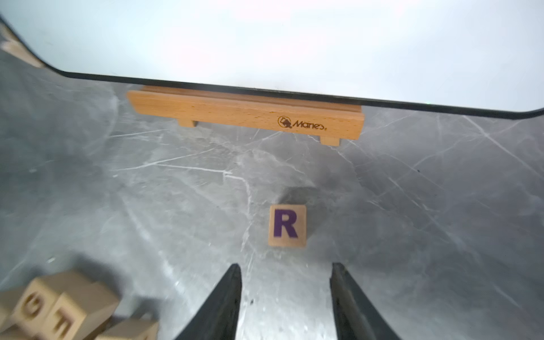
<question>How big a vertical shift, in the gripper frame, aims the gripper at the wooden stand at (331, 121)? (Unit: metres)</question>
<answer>0.054 up</answer>
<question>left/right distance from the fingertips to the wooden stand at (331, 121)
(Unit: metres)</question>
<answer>0.036 to the right</answer>
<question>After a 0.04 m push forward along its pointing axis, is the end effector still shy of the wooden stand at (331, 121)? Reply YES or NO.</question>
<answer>YES</answer>
